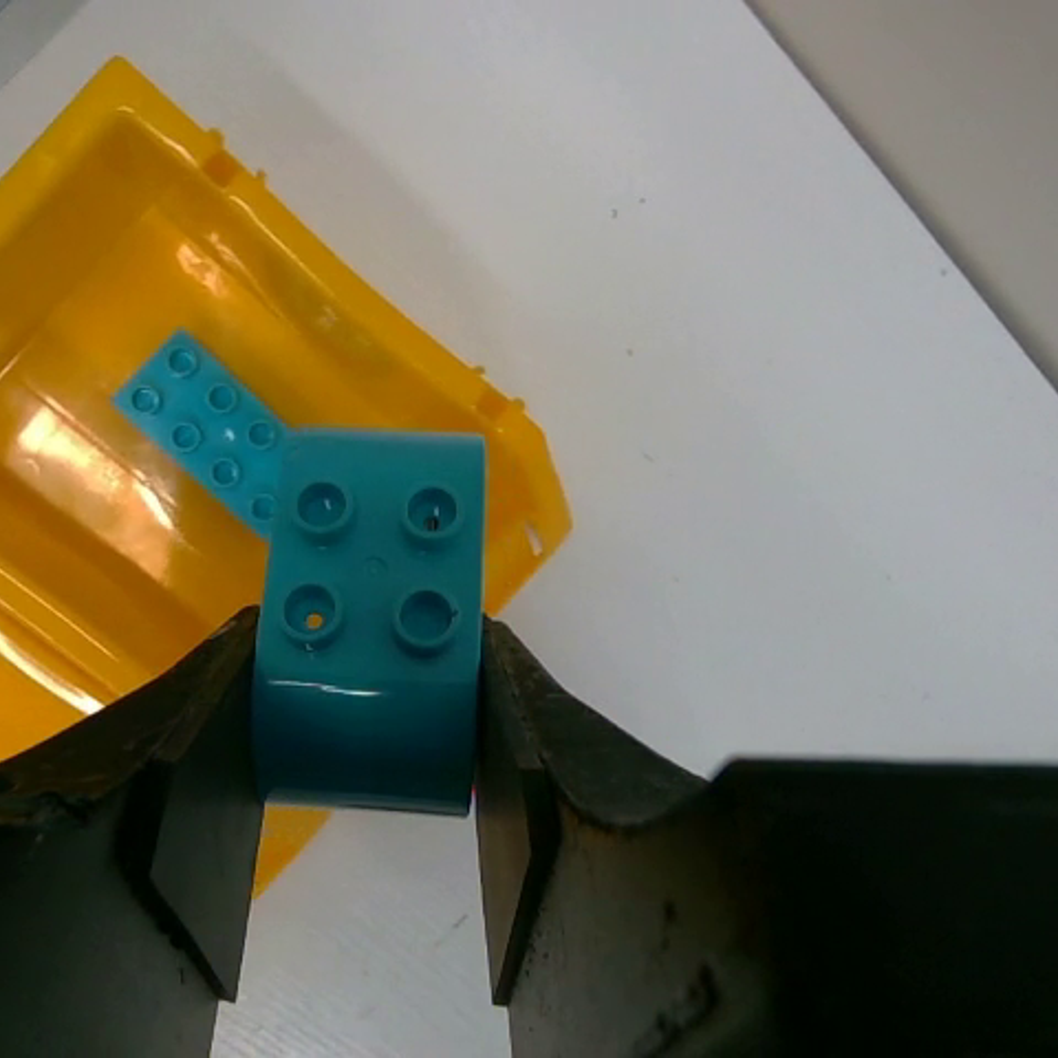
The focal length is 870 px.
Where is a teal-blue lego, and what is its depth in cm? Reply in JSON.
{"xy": [373, 594], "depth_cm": 12.4}
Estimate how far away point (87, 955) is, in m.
0.06
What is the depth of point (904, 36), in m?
0.29
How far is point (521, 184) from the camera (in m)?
0.31
